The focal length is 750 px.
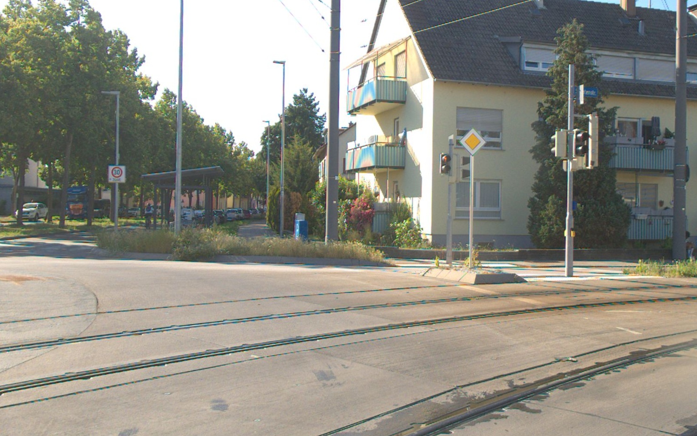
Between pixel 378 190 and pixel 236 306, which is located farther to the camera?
pixel 378 190

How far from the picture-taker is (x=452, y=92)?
98.3 feet

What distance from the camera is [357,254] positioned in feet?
68.8

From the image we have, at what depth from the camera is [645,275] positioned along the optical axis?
664 inches

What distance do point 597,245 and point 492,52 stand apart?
9721mm

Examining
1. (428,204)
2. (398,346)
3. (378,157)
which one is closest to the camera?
(398,346)

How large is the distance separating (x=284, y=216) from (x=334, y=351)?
102 ft

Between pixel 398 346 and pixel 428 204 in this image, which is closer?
pixel 398 346

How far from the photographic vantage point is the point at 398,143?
108 feet

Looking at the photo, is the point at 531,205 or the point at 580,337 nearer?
the point at 580,337

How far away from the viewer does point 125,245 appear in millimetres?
24013

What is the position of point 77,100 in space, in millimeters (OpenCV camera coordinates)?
(-14660, -6098, 41362)

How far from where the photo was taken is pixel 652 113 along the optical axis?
32.6 metres

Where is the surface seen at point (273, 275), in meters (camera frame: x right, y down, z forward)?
(-1.48, 1.08, 15.09)

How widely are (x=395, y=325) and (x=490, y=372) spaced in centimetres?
267

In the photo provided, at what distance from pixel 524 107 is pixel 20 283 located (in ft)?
76.4

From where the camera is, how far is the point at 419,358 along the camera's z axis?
7.41 m

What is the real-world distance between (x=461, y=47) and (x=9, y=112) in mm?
23290

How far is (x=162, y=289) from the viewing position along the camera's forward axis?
39.8ft

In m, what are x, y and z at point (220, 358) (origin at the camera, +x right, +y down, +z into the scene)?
(-1.23, 1.28, 7.33)

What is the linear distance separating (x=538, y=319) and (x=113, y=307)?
5.70 metres

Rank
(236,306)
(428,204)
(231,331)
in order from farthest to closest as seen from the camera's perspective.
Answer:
1. (428,204)
2. (236,306)
3. (231,331)

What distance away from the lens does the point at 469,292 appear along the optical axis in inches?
507
